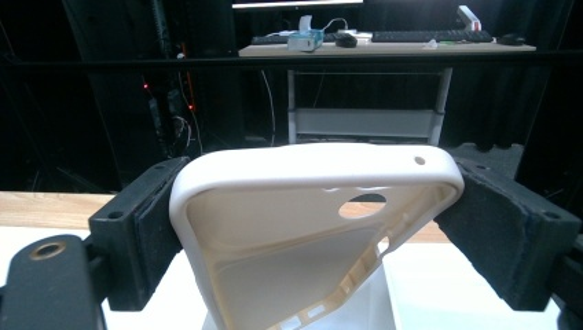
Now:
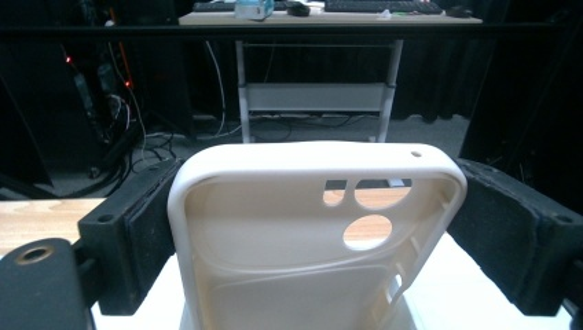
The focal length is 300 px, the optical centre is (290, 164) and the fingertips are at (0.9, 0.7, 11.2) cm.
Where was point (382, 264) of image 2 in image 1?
[373, 229]
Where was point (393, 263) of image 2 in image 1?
[384, 228]
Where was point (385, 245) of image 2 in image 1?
[377, 214]
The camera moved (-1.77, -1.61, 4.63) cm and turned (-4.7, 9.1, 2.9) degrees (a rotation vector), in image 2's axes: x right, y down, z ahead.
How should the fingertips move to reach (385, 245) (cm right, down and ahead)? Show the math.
Same point in image 1: (377, 214)
Lens distortion: small
Without the rotation = (377, 214) rotated by (4.7, -9.1, -2.9) degrees = (328, 185)
Parallax in y = 185 - 245 = -60 px
Pixels from centre = 185 - 164 = 21 px
Depth = (focal length * move down - pixels from centre * move ahead) / parallax = (300 * (-1.61) - 21 * 4.63) / (-60) = (-483 - 97.23) / (-60) = -580.23 / (-60) = 9.7 cm
Right of the camera = (x - centre x) * depth / focal length = (385 - 290) * 9.7 / 300 = 3.1 cm
Down from the camera = (y - centre y) * depth / focal length = (245 - 164) * 9.7 / 300 = 2.6 cm
Offset = (right, down, depth) - fingertips = (3.1, 2.6, 9.7) - (0.9, 0.7, 11.2) = (2.2, 1.9, -1.5) cm
Between the fingers? maybe
